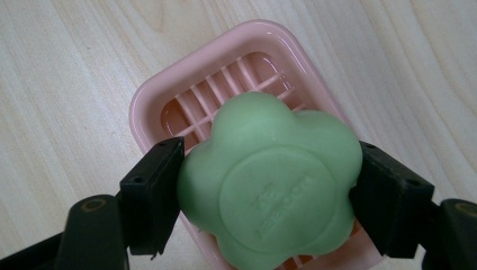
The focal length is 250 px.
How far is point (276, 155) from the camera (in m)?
0.069
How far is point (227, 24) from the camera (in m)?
0.140
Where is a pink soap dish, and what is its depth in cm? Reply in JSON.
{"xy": [253, 60], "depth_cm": 12.1}
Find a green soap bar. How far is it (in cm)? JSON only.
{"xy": [269, 174], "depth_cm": 7.0}
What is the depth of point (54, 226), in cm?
14.3
